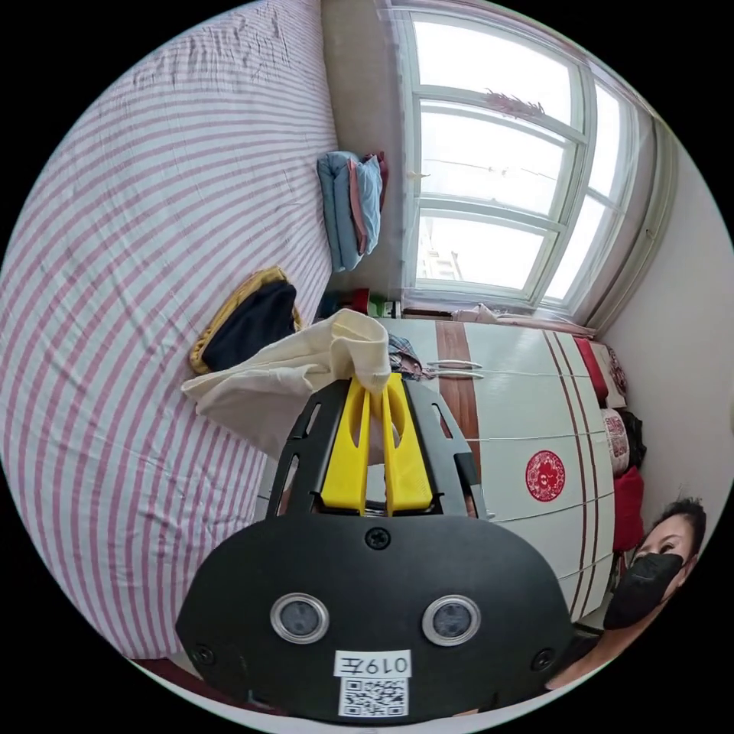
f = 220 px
range to the spot at pixel [558, 303]:
1584 mm
lens-to-spot at pixel [527, 339] distance:
1312 mm
the spot at pixel [202, 463] range from camera:
292 mm
the spot at pixel [554, 284] depth estimate:
1471 mm
estimated 3D distance, the spot at pixel [203, 370] to the spot at pixel [527, 339]:
1758 mm
